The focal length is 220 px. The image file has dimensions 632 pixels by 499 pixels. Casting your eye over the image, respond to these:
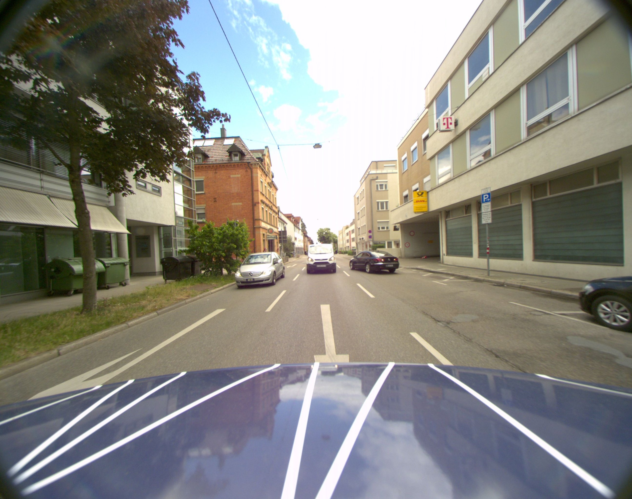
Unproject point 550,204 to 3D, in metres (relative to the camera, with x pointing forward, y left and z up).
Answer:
(9.14, -9.60, 1.94)

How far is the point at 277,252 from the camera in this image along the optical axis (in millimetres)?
33222

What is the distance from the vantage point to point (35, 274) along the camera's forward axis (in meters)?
8.65

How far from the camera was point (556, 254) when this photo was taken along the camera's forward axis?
29.7 ft

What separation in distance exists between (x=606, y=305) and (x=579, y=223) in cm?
603

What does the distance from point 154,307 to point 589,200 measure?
15.2 metres

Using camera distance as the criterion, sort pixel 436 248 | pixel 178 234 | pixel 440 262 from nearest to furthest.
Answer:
pixel 440 262 → pixel 178 234 → pixel 436 248

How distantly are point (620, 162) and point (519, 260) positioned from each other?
492 centimetres

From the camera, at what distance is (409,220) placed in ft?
71.0

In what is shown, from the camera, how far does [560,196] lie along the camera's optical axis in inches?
393

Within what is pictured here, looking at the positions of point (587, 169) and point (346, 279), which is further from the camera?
point (346, 279)

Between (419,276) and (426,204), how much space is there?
7064mm

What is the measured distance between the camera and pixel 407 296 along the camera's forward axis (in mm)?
7447

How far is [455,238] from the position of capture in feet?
51.4

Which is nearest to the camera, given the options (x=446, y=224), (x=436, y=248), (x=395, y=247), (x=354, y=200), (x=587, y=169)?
(x=587, y=169)

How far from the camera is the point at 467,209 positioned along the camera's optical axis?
15.5 meters

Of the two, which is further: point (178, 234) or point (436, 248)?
point (436, 248)

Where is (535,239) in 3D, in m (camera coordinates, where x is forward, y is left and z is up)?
(9.79, -9.64, 0.54)

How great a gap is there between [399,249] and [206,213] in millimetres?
22271

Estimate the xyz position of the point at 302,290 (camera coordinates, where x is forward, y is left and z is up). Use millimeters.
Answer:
(9336, 604, -1598)

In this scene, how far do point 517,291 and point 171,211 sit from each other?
2013 centimetres

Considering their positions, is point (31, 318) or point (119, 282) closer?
point (31, 318)

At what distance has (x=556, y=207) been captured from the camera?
8834mm
